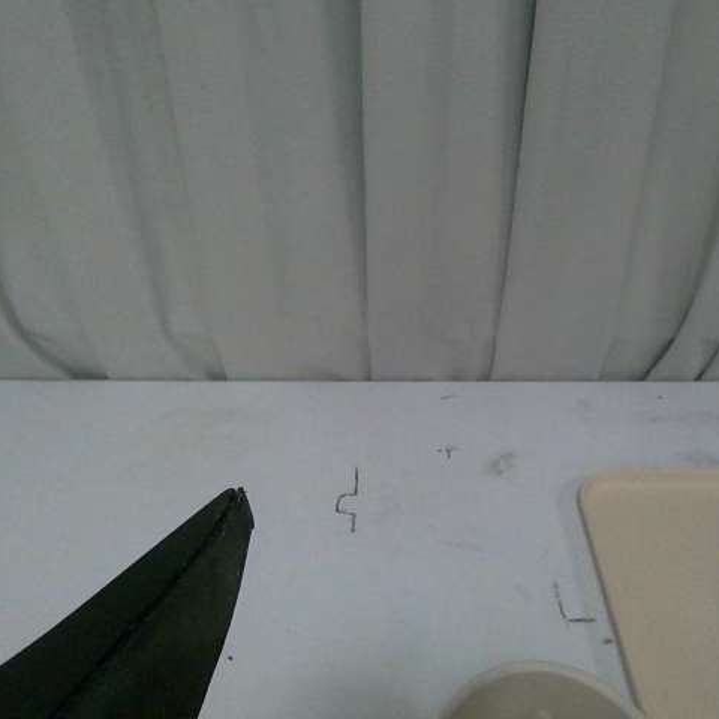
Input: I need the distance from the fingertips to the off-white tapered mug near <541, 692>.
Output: around 19.8 cm
